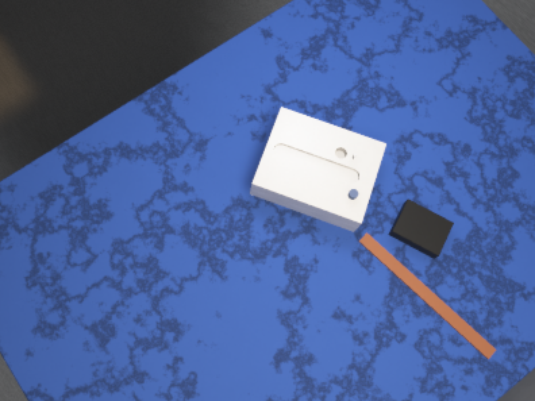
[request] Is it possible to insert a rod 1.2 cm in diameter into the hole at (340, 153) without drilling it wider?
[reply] yes
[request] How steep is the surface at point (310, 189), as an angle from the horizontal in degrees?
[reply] 0°
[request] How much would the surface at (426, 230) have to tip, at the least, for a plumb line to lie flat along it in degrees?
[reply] 90°
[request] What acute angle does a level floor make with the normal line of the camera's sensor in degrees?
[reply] 73°
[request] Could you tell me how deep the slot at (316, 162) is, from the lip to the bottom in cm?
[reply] 0.8 cm
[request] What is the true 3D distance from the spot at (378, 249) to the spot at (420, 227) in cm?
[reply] 7.7 cm
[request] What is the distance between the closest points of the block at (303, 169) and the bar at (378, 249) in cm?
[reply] 1.6 cm
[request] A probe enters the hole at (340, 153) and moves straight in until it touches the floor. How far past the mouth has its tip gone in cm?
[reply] 1.4 cm
